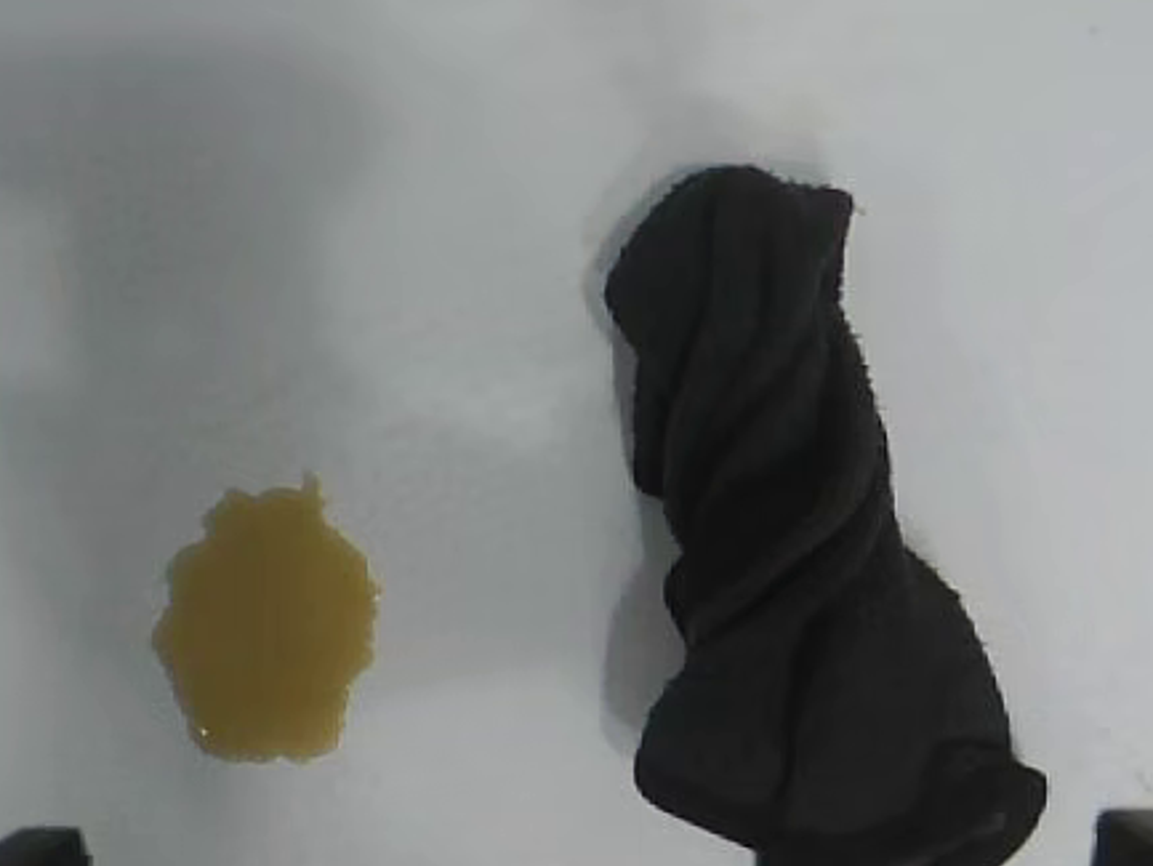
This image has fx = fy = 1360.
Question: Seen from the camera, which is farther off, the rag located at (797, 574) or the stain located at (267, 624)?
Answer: Looking at the rag located at (797, 574) and the stain located at (267, 624), the one further back is the stain.

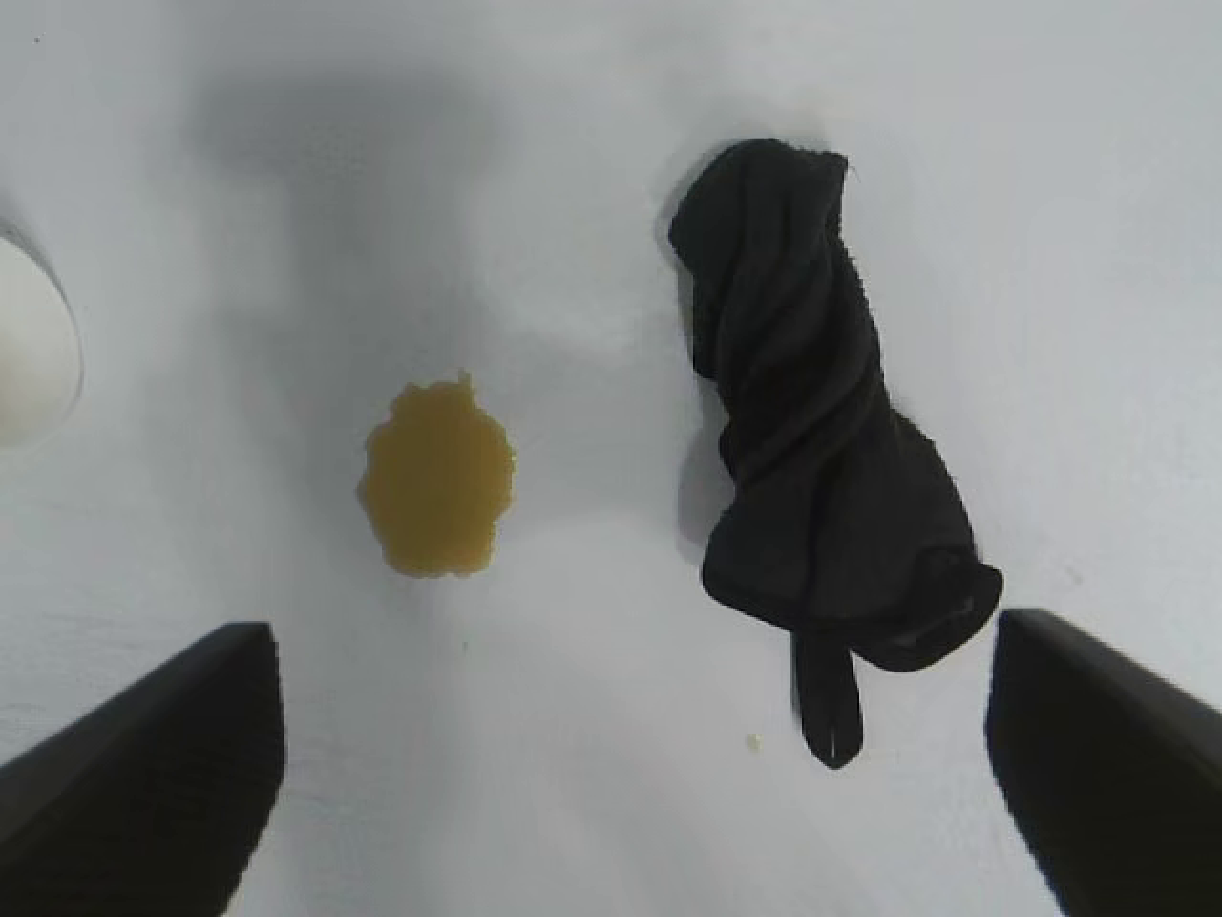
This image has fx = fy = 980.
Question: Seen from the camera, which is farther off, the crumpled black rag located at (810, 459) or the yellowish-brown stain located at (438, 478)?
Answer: Looking at the crumpled black rag located at (810, 459) and the yellowish-brown stain located at (438, 478), the one further back is the yellowish-brown stain.

